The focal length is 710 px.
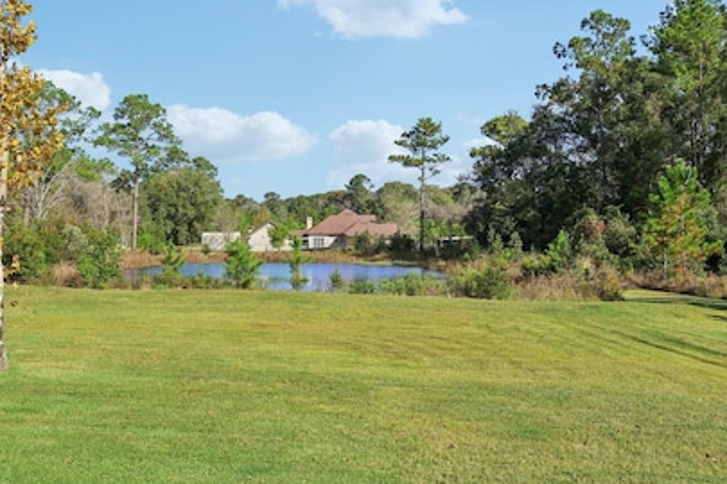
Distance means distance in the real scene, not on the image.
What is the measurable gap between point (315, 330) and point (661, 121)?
3120cm

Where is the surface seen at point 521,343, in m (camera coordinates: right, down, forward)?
(2.53, 1.64, 11.87)

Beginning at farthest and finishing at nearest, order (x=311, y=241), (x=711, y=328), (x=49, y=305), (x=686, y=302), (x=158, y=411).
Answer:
(x=311, y=241) > (x=686, y=302) > (x=49, y=305) > (x=711, y=328) > (x=158, y=411)

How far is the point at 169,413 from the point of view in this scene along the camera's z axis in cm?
617

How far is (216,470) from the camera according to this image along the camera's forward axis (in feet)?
15.5

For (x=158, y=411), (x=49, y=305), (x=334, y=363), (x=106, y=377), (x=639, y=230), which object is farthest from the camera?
(x=639, y=230)

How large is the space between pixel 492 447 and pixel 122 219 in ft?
170

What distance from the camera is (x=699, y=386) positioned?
8445 millimetres

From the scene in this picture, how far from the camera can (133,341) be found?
10.7 m

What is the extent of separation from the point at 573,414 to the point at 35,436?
4652 millimetres

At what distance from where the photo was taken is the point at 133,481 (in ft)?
14.5

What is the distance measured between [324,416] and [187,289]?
16.3 m

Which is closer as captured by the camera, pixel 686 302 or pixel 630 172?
pixel 686 302

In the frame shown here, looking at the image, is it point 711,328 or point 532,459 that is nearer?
point 532,459

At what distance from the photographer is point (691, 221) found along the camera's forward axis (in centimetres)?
2597

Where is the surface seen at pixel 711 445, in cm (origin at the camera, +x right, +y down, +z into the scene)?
(270, 159, 587)

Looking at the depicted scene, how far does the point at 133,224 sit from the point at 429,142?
23520 mm

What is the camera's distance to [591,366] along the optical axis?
9722mm

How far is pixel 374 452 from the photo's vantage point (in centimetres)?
531

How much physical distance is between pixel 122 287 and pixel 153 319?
378 inches

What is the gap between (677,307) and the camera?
1793 centimetres

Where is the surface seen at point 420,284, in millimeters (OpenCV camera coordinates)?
(1769, 1327, 22772)

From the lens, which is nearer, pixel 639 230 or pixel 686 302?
pixel 686 302
